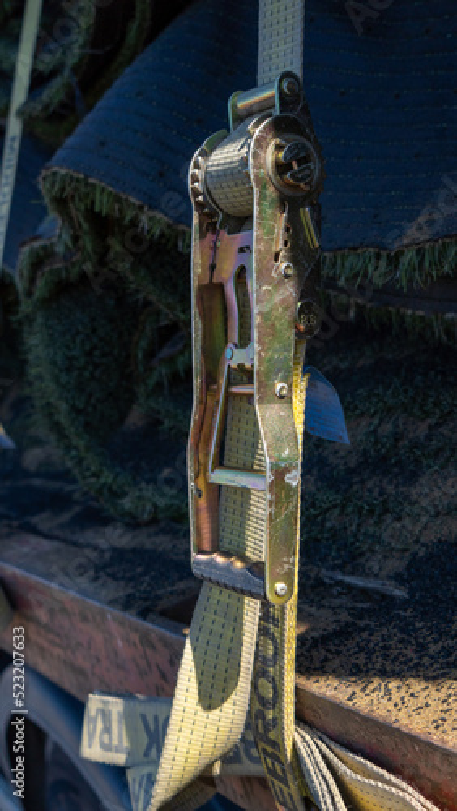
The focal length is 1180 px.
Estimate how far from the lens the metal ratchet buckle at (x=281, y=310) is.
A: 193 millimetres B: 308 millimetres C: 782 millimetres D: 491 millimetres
C
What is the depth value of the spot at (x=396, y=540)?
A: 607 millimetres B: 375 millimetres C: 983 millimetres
C
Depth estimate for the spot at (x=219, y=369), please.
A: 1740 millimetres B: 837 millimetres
B
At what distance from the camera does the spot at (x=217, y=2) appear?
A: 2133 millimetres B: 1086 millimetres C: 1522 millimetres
B
